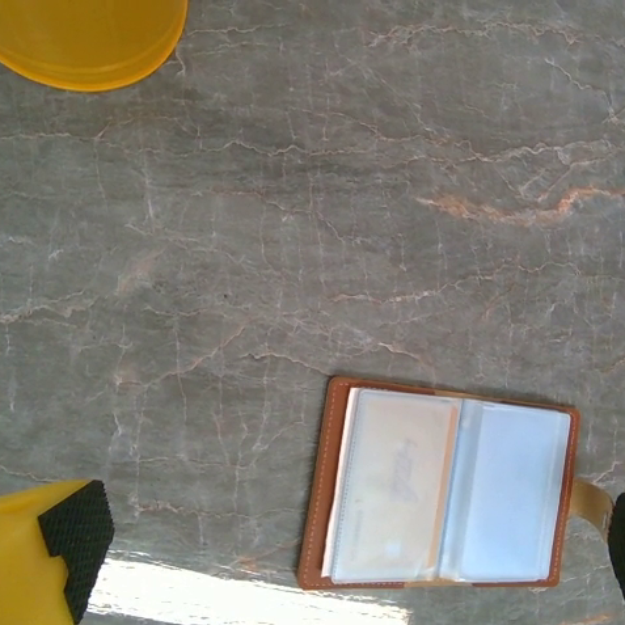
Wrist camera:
<question>The gripper is over the yellow cup and must go to the light blue page. Which way across the image should it move, right or left?</question>
<answer>right</answer>
<question>If a flashlight at the light blue page were aimed straight at the yellow cup, which way across the photo would its beam point, left or right?</question>
<answer>left</answer>
<question>When handing tools across in bottom-to-top image order, which of the light blue page or the yellow cup passes over first?</question>
<answer>the light blue page</answer>
<question>Discarding the one that sits lower in the picture, which of the yellow cup or the light blue page is kept?</question>
<answer>the yellow cup</answer>
